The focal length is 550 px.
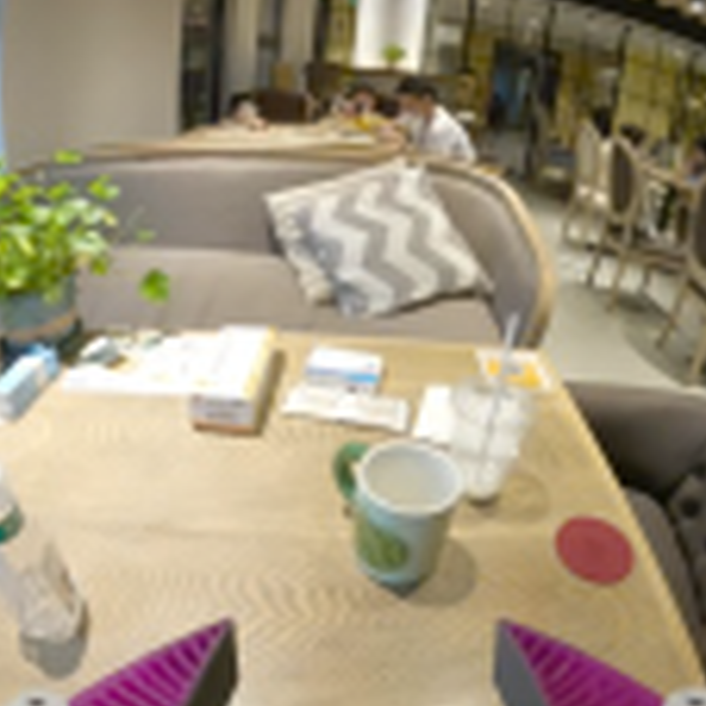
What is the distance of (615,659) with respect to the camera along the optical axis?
374mm

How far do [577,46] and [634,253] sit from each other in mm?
4184

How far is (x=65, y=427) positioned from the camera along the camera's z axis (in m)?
0.594

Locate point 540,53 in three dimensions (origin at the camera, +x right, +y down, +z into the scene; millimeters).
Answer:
(2097, -3552, 5361)

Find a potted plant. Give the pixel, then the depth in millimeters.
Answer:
[15, 246], 608 millimeters

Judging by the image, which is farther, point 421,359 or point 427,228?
point 427,228

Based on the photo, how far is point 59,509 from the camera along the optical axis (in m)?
0.482

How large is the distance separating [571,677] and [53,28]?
2.570 m

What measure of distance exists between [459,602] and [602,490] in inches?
9.71

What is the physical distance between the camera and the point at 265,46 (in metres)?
5.001

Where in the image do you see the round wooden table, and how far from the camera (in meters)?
[203,571], 0.439 meters

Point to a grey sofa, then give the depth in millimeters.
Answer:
(215,209), 1602 millimeters

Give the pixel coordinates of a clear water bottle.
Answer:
(28, 571)

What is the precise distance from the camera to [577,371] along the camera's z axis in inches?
88.92

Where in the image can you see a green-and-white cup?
[402, 509]

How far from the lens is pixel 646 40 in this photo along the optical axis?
16.319ft

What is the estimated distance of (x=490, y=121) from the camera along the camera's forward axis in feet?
19.227

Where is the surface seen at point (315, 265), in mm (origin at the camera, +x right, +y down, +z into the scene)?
(-100, -237, 1453)

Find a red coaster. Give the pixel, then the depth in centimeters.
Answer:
(596,546), 48.9 centimeters

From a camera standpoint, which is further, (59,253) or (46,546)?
(59,253)

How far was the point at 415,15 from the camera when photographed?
4449 mm

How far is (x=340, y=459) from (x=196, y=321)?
0.905m

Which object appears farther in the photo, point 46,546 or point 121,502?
point 121,502
